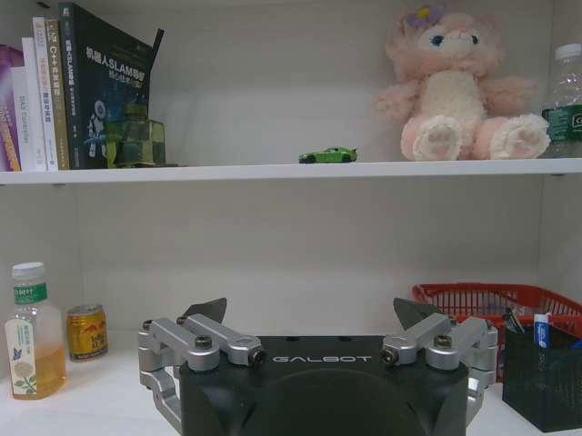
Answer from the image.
Tell me which of the tiny green toy car @ (327,154) and the small can @ (87,331) sits nearer to the lens.
Answer:
The tiny green toy car.
longest dimension the bottle @ (32,331)
Answer:
About 8.2 inches.
Estimate how far the bottle @ (32,331) lies from the tiny green toy car @ (327,154) in the physical scene.
Answer:
About 19.9 inches.
